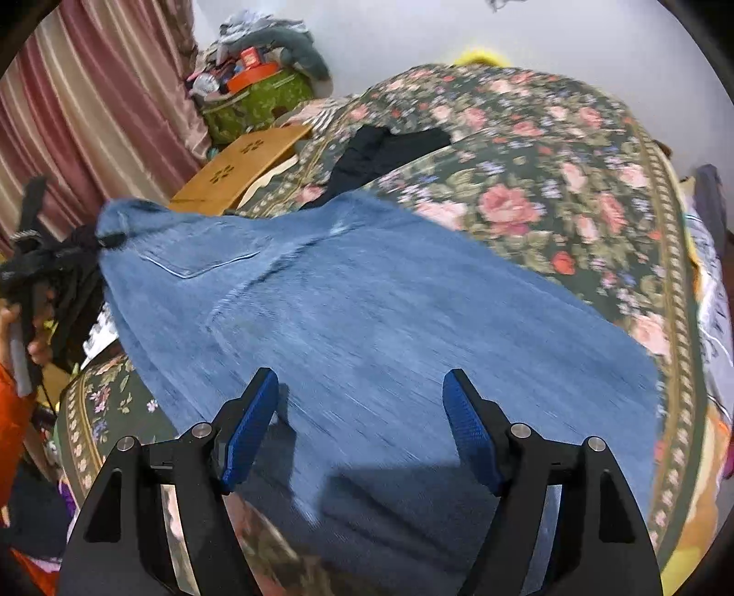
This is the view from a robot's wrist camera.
Q: Relative to the camera, is the point at (439, 502) nearer than the point at (138, 451)? True or false?
A: False
Q: how far apart the point at (234, 419) and the point at (162, 444)
Tell me briefly.
A: The direct distance between the point at (234, 419) and the point at (162, 444) works out to 0.028m.
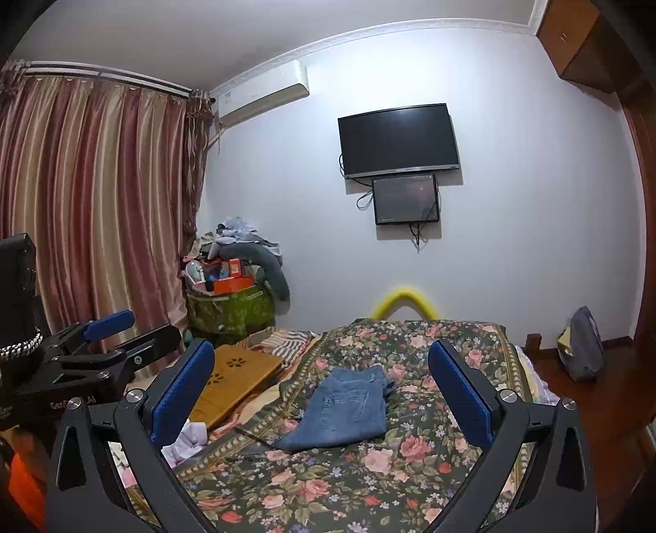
Q: Relative to the camera, is the point at (391, 158) nearer than the point at (171, 169)? True or false?
A: True
Q: how far apart the point at (276, 377) and the point at (375, 329)
Tell me briefly.
A: The direct distance between the point at (276, 377) and the point at (375, 329) works out to 0.430m.
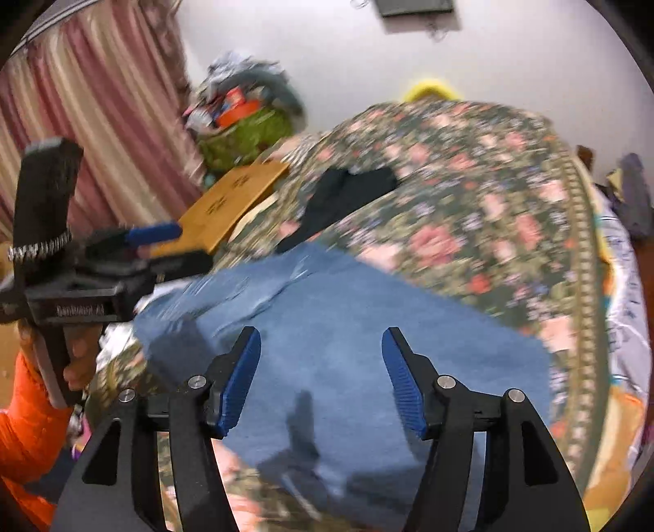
Q: Relative to the camera, is the point at (418, 321) nearer than the point at (370, 272)? True or false?
A: True
Q: how far apart the point at (148, 370) and the point at (419, 159)
Tell me briefly.
A: The direct distance between the point at (148, 370) and the point at (419, 159) works out to 0.652m.
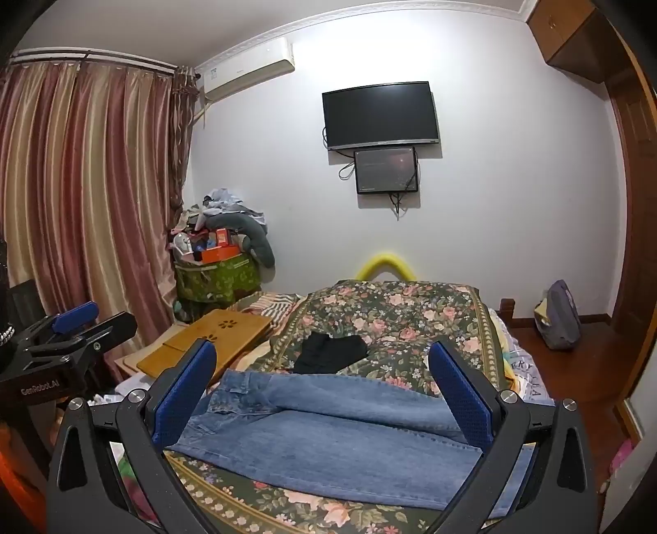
Q: Relative to the camera, is the point at (362, 354) nearer than the point at (346, 172)? True or false?
A: True
Q: how far apart the point at (362, 354) and the point at (447, 223)
Tell me briefly.
A: The direct distance between the point at (362, 354) and the point at (447, 223) works out to 1.175m.
